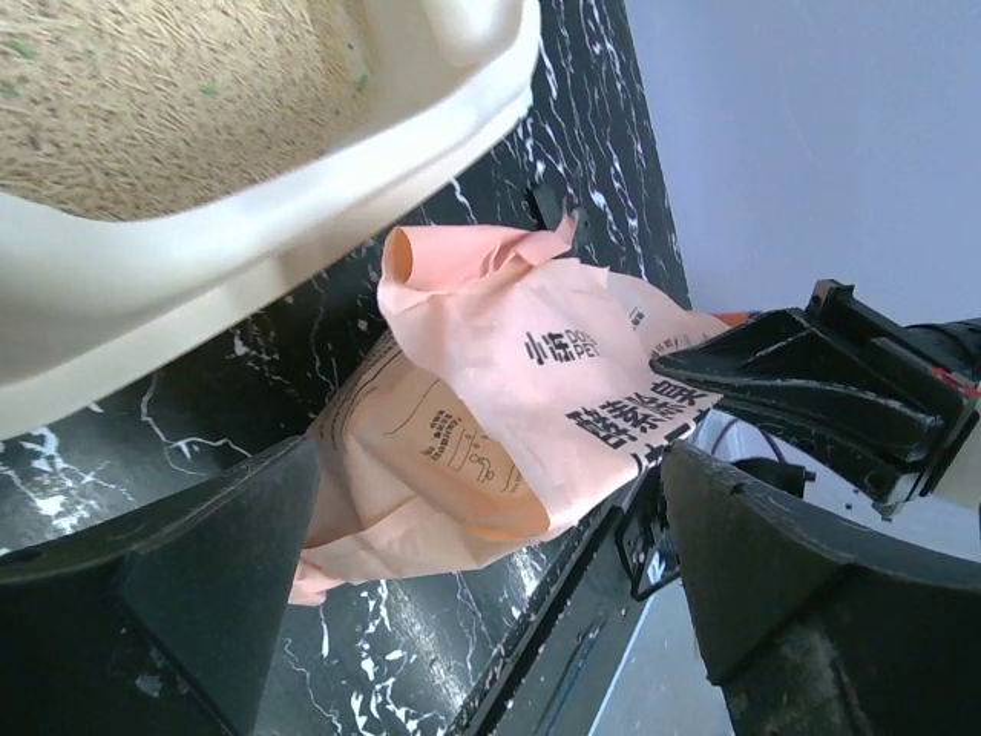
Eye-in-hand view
<question>What's the range from the camera to the pink bag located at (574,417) (cm)? Reply in plain English.</question>
<answer>The camera is separated from the pink bag by 23.5 centimeters.</answer>
<question>Should you shift left or right to be lined up with the pink bag? Reply in plain English.</question>
<answer>To bring the tool in line with the pink bag, nudge it right.</answer>
